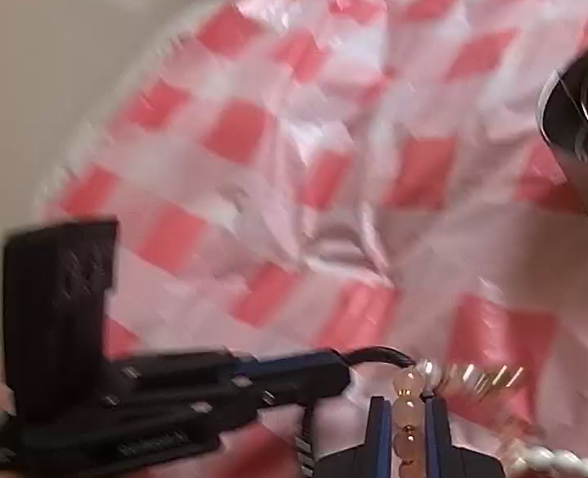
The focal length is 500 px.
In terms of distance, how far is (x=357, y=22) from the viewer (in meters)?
0.512

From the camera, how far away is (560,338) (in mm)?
176

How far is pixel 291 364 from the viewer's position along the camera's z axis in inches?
8.83

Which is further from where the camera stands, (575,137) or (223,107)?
(223,107)

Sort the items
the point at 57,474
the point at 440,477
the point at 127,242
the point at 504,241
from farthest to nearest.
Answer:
the point at 127,242 > the point at 504,241 > the point at 57,474 > the point at 440,477

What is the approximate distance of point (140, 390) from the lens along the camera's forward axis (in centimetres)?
23.4

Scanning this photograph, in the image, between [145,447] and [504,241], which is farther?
[504,241]

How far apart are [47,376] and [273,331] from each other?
18.8 cm

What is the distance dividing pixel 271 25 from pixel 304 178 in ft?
0.657

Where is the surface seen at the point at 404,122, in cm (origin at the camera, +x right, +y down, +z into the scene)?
(7.8, -8.7, 35.8)

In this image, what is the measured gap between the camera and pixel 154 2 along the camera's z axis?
0.762m

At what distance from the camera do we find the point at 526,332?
193mm

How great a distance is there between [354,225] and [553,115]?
173mm

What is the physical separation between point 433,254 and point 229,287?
7.70 inches

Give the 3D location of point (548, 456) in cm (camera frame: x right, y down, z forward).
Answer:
(8.9, 7.8, 15.1)

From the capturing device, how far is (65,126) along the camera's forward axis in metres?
0.726

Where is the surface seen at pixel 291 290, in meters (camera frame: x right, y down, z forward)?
(-0.002, 0.037, 0.370)

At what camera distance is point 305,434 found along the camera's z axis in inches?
9.72

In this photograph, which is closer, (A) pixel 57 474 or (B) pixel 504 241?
(A) pixel 57 474

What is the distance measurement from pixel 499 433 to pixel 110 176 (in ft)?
1.349

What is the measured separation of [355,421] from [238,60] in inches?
15.12

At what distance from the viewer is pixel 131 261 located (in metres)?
0.420

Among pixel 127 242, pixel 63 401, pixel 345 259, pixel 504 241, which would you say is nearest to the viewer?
pixel 63 401
